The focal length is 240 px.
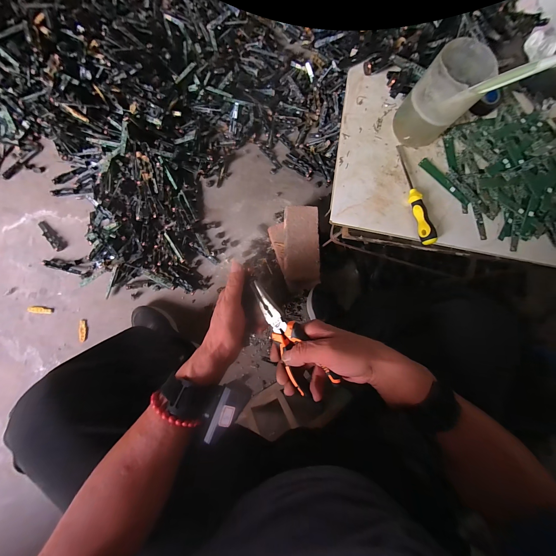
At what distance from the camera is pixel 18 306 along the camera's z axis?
661 millimetres

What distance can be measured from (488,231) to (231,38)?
3.044ft

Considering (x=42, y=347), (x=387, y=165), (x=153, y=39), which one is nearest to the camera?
(x=387, y=165)

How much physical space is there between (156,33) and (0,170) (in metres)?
0.61

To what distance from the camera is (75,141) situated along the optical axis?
26.53 inches

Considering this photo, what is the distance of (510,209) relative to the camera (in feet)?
1.23

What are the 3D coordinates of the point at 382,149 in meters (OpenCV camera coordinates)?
(0.161, -0.198, 0.375)

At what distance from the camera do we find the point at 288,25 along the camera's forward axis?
0.82 metres

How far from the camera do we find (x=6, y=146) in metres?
0.67

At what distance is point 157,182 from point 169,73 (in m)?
0.30

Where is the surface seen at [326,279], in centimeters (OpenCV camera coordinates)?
(15.5, 0.4, 77.7)

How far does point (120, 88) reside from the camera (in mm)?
649

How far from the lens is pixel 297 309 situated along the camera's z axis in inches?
30.61

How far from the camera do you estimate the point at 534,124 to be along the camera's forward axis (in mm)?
398

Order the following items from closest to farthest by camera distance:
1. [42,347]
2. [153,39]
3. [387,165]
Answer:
[387,165] < [42,347] < [153,39]

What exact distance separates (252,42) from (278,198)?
0.50 m

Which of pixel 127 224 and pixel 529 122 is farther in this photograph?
pixel 127 224

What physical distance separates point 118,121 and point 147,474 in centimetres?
84.5

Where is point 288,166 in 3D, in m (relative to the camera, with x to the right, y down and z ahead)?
(0.035, -0.369, 0.802)

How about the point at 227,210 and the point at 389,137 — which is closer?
the point at 389,137

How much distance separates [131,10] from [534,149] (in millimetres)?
1106

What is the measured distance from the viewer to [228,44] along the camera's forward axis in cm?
77.4

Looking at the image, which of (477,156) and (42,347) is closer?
(477,156)
